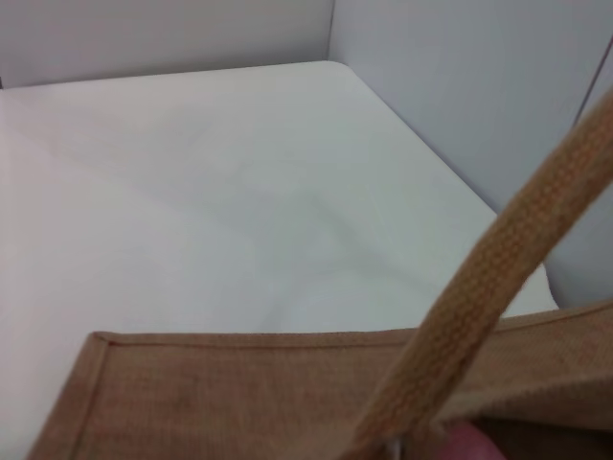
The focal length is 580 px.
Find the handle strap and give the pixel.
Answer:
[479, 298]

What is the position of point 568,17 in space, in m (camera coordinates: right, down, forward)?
(0.182, -0.152, 0.417)

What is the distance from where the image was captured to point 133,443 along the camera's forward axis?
0.309 metres

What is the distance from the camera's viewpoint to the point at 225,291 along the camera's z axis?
16.34 inches

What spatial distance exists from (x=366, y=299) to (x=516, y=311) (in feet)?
0.363

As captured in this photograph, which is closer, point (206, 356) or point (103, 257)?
point (206, 356)

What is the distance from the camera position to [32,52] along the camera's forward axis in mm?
609

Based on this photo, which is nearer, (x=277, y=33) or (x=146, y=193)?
(x=146, y=193)

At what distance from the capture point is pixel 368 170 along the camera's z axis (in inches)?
22.00

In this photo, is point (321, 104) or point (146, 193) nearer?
point (146, 193)

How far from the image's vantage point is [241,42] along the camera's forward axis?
28.09 inches

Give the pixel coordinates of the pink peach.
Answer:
[469, 446]

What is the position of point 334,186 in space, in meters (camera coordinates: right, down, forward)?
(0.020, -0.041, 0.532)

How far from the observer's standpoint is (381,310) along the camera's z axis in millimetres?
414

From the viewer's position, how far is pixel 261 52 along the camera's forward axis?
733 millimetres

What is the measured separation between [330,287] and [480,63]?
0.808ft

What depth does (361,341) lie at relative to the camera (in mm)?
380

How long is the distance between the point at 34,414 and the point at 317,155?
1.119ft

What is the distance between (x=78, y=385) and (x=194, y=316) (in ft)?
0.277

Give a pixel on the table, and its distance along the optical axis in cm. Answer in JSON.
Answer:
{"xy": [192, 192], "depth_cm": 50.4}
